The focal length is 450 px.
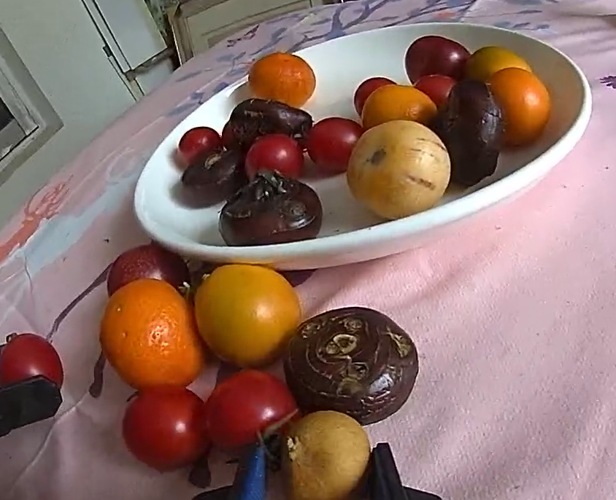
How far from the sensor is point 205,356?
0.16 m

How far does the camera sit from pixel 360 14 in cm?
53.9

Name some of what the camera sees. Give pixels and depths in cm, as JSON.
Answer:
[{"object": "brownish fruit", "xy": [326, 462], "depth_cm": 10.4}]

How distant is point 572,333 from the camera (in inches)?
5.00

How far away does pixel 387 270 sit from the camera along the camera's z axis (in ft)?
0.58

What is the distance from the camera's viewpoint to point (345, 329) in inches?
5.35

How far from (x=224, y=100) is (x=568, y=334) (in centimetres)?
28.5

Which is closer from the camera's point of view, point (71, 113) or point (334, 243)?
point (334, 243)

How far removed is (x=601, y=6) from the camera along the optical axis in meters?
0.37

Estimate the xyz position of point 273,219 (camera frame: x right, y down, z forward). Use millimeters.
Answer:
(-14, -13, 180)

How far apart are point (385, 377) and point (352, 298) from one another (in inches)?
2.04

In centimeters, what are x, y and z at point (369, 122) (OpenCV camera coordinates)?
(2.9, -6.3, 21.3)

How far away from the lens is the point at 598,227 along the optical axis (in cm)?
15.7

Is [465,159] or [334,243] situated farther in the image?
[465,159]

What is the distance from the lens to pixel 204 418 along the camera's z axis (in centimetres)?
13.6

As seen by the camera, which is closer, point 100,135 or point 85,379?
point 85,379

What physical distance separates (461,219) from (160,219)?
0.496ft

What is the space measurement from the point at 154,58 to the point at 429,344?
1.64 m
